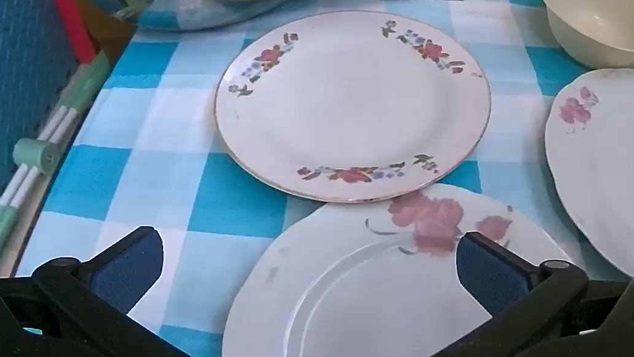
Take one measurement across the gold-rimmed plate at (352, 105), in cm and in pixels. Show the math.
Real span ≈ 17.2 cm
Edge pixels: (214, 106), (490, 106)
Span in the image = 490 - 214 = 276 px
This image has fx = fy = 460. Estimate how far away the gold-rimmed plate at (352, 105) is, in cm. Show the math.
Distance = focal length * real span / span in the image = 460 * 17.2 / 276 = 28.7 cm
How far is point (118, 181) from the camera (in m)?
0.272
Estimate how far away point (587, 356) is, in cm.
5.4
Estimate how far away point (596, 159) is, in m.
0.239
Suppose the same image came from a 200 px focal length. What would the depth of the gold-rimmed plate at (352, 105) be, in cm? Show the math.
Distance = focal length * real span / span in the image = 200 * 17.2 / 276 = 12.5 cm
